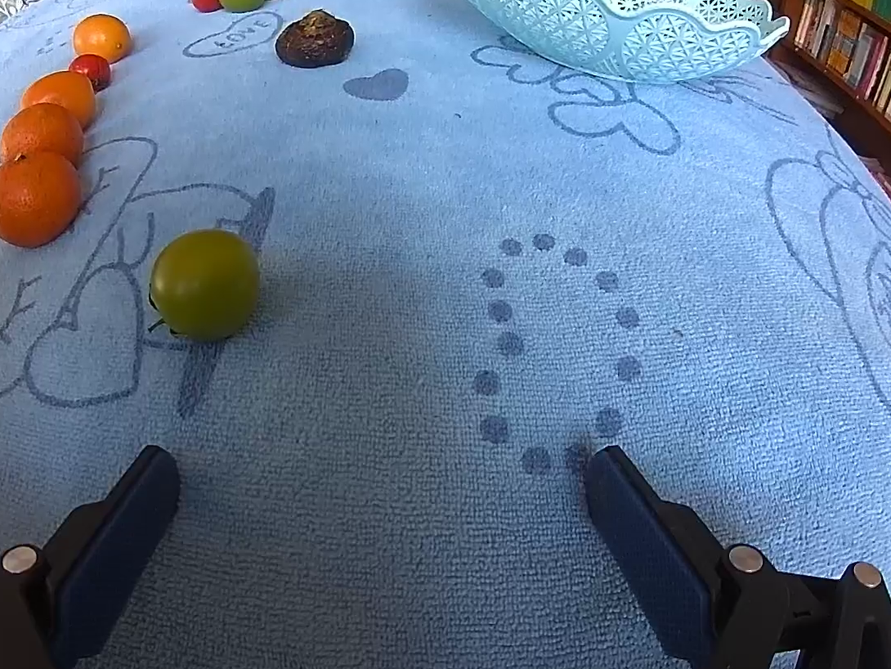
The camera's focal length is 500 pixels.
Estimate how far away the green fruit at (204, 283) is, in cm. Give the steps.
Physical size ≈ 2.9 cm
Edges: (204, 230), (204, 341)
Size in the image = 341 - 230 = 111 px
Distance = focal length × physical size / size in the image = 500 × 2.9 / 111 = 13.1 cm
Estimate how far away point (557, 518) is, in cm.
10.1
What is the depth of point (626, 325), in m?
0.129
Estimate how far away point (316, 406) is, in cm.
12.1
